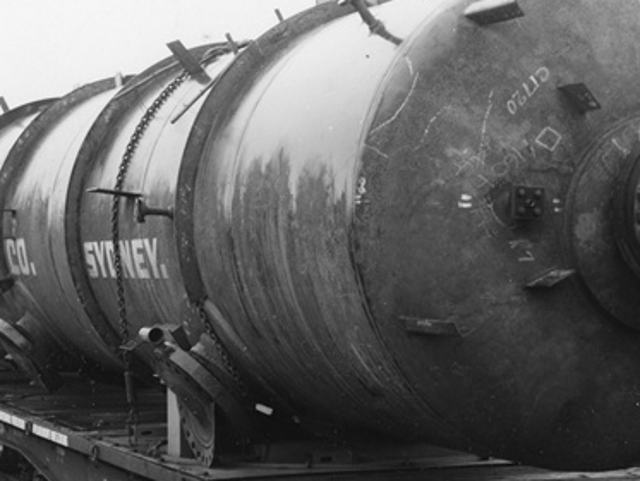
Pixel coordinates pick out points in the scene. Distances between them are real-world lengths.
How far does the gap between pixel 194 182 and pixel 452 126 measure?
239 centimetres

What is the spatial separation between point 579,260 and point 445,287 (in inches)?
23.4

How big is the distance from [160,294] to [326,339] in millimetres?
2243

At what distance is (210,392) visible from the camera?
7.53 meters

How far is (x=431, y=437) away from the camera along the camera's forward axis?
6306mm

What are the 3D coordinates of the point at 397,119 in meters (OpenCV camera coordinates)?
(0.33, -0.52, 5.75)

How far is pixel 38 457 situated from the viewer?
10.5 m

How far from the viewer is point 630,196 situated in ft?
18.2

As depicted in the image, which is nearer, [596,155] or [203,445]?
[596,155]

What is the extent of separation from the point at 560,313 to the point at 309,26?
289cm

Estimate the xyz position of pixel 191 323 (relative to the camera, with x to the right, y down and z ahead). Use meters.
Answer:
(-0.76, 0.49, 7.98)

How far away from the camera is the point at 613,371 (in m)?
5.82

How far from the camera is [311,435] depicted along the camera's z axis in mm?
7906

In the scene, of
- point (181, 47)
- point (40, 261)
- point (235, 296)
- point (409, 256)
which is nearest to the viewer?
point (409, 256)

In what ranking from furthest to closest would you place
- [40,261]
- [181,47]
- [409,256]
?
[40,261] → [181,47] → [409,256]

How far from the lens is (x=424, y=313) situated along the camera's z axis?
5636 mm

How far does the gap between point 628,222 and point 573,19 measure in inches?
38.0

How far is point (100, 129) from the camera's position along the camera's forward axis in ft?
32.5

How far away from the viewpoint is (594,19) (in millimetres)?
5878

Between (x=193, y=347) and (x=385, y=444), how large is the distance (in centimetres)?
125

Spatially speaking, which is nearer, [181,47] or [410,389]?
[410,389]

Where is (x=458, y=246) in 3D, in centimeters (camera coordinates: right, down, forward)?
(59, 3, 561)

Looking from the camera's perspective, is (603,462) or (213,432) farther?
(213,432)
